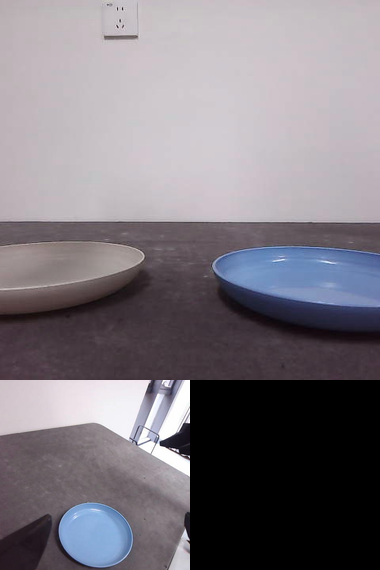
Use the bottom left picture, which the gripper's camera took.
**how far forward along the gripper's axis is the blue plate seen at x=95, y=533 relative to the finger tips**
That'd be 30.1 centimeters.

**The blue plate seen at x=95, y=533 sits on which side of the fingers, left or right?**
Confirmed: left.

